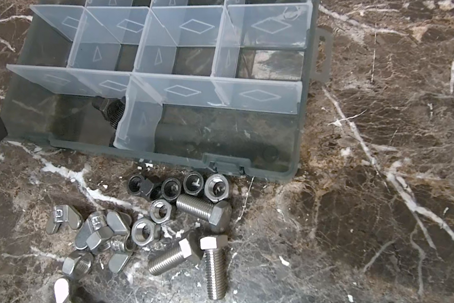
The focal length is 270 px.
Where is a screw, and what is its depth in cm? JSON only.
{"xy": [215, 214], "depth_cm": 23.0}
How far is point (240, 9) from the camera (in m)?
0.231
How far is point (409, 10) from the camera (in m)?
0.256
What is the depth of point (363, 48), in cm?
25.8
